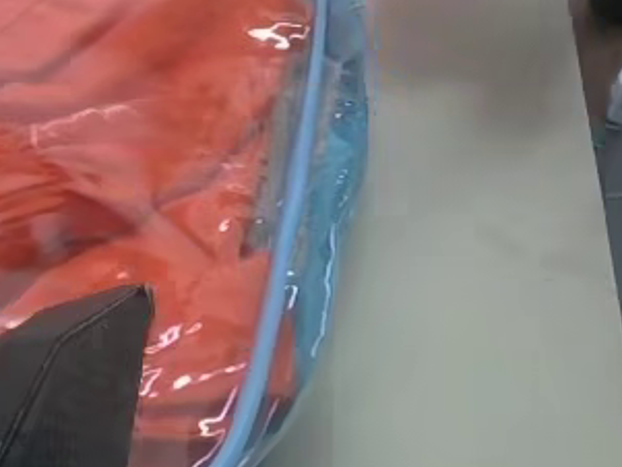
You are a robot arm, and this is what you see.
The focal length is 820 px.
Guess how far the spot at <370, 341> is from the lens.
Answer: 21.0 cm.
Guess how far the spot at <521, 261> is from the lens.
Answer: 24.4 cm.
Guess how far the spot at <122, 153> is from the lens.
Answer: 19.7 cm.
Guess how far the spot at <302, 176> is from the lens.
Answer: 20.0 cm.
